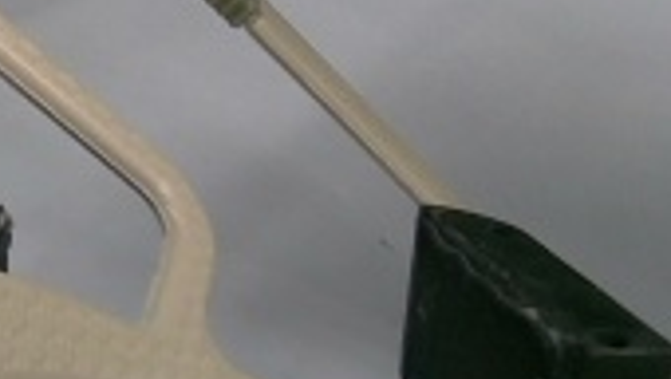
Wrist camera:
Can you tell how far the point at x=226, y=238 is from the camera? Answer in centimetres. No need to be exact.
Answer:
21 cm
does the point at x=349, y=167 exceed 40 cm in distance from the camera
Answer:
nope
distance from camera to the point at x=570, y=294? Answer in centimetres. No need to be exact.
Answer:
9 cm
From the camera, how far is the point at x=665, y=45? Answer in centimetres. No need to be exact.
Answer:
38 cm
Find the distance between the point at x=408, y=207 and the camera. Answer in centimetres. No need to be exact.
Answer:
24 cm
